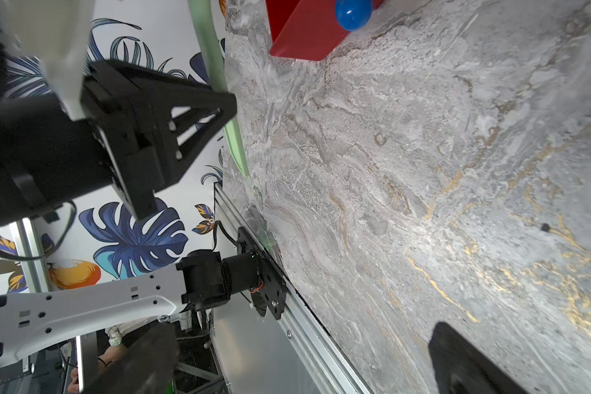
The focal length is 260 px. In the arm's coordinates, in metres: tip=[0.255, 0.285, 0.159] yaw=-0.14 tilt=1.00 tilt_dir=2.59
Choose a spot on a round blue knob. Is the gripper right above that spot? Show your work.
Round blue knob: pixel (353, 8)
Going straight down, the gripper lands at: (487, 253)
Gap right in the picture ≈ -0.086 m
Gap up in the picture ≈ 0.168 m
Picture right, in the arm's axes = (cos(yaw), sin(yaw)) = (cos(-0.14), sin(-0.14)) = (0.990, -0.140)
Picture up, in the arm's axes = (-sin(yaw), cos(yaw)) = (0.140, 0.990)
Move = gap right × picture right + gap up × picture up = -0.086 × (0.990, -0.140) + 0.168 × (0.140, 0.990) = (-0.062, 0.178) m
Goal = tip + move = (0.255, 0.285) + (-0.062, 0.178) = (0.193, 0.463) m
Distance to move = √((-0.062)² + 0.178²) = 0.188 m
Lined up (within 0.02 m)? 0.188 ≥ 0.02, so no
